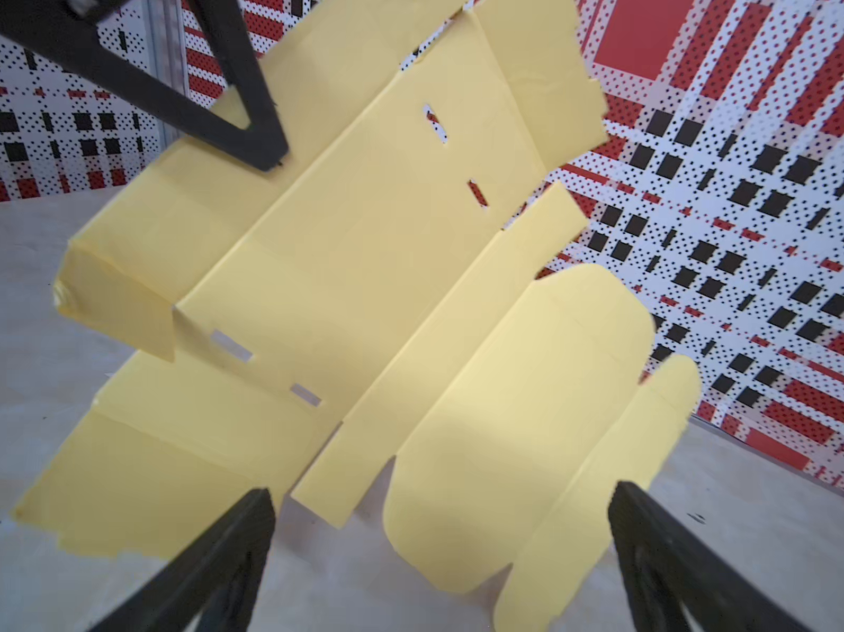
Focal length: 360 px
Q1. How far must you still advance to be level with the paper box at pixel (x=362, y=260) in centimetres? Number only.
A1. 11.1

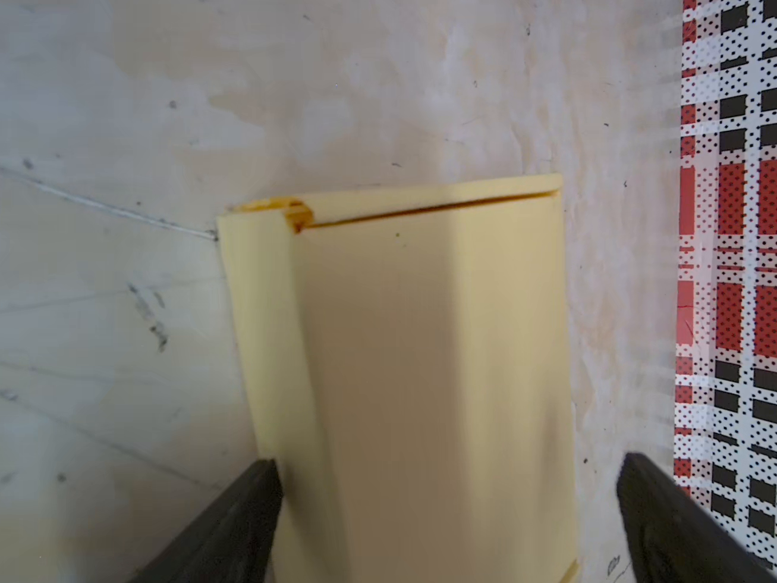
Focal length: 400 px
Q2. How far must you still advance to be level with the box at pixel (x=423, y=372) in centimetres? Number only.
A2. 1.5

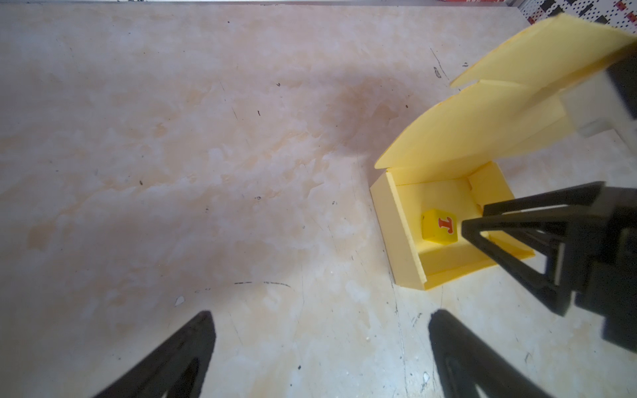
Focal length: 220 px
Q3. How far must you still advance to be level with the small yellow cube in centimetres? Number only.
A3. 13.3

